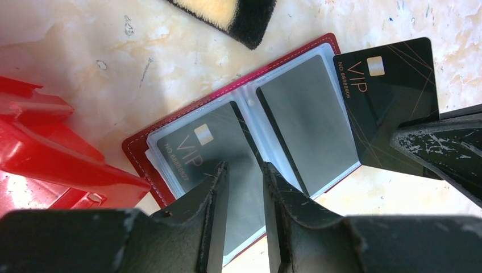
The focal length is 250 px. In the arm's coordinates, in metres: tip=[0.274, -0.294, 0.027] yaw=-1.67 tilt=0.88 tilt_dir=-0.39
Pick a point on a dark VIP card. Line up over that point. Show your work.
Dark VIP card: at (193, 151)
Where the gripper would land: (239, 165)
Error right in the picture: about -0.029 m
Error up in the picture: about 0.011 m
Picture right, in the arm's axes = (cos(yaw), sin(yaw)) = (cos(-1.67), sin(-1.67)) = (-0.099, -0.995)
Picture up, in the arm's axes = (-sin(yaw), cos(yaw)) = (0.995, -0.099)
Move = error right * picture right + error up * picture up = -0.029 * (-0.099, -0.995) + 0.011 * (0.995, -0.099) = (0.014, 0.028) m
New position = tip + move = (0.274, -0.294) + (0.014, 0.028) = (0.288, -0.266) m
Distance to move = sqrt(0.014^2 + 0.028^2) = 0.031 m
Lined up before moving (within 0.02 m)? 0.031 >= 0.02, so no
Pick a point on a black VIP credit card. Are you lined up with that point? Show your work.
Black VIP credit card: at (387, 102)
Where the gripper would land: (239, 165)
Error right in the picture: about 0.082 m
Error up in the picture: about 0.040 m
Picture right, in the arm's axes = (cos(yaw), sin(yaw)) = (cos(-1.67), sin(-1.67)) = (-0.099, -0.995)
Picture up, in the arm's axes = (-sin(yaw), cos(yaw)) = (0.995, -0.099)
Move = error right * picture right + error up * picture up = 0.082 * (-0.099, -0.995) + 0.040 * (0.995, -0.099) = (0.032, -0.086) m
New position = tip + move = (0.274, -0.294) + (0.032, -0.086) = (0.306, -0.380) m
Distance to move = sqrt(0.032^2 + (-0.086)^2) = 0.092 m
Lined up (within 0.02 m)? 0.092 >= 0.02, so no
